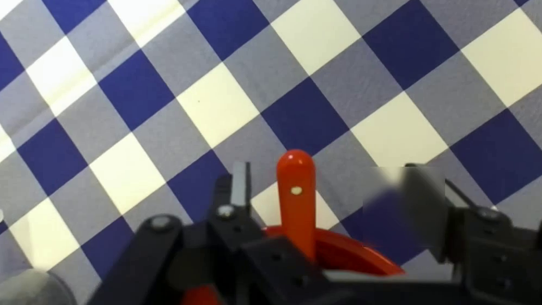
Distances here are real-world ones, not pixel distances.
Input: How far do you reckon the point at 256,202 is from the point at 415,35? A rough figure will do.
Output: about 0.15 m
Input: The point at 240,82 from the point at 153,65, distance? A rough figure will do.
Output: about 0.06 m
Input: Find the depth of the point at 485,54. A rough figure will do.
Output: about 0.24 m
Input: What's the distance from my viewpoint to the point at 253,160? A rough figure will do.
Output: about 0.27 m
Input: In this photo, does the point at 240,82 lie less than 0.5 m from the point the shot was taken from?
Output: yes
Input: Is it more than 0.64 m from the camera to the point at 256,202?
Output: no
